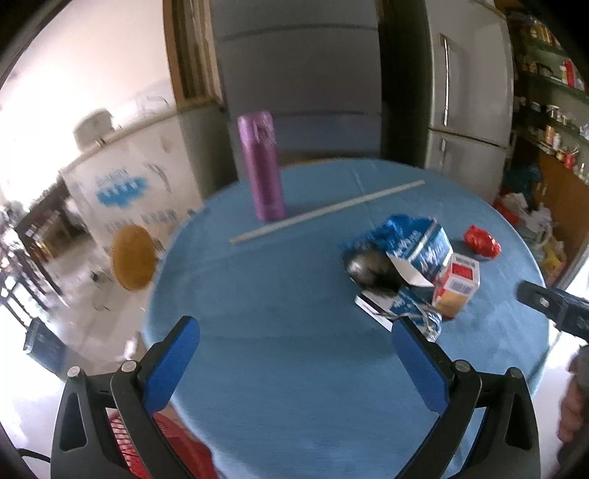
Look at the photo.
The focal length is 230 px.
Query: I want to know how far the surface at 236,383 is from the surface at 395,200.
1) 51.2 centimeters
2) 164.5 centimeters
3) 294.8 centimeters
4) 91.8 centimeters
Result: 1) 51.2 centimeters
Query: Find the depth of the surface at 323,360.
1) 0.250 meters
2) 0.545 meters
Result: 1) 0.250 meters
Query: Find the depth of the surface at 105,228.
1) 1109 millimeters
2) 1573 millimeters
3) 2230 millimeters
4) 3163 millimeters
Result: 1) 1109 millimeters
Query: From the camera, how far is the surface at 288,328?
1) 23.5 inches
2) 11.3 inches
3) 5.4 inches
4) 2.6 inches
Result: 2) 11.3 inches
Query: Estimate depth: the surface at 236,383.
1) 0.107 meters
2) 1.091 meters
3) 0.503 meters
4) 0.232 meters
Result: 4) 0.232 meters
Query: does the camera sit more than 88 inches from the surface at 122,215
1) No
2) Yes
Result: 1) No
